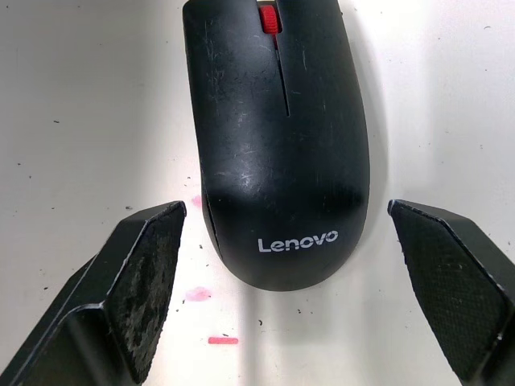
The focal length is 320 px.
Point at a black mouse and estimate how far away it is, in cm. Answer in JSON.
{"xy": [278, 104], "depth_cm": 10.6}
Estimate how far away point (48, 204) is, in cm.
13.2
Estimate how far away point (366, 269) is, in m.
0.13
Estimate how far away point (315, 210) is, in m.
0.10
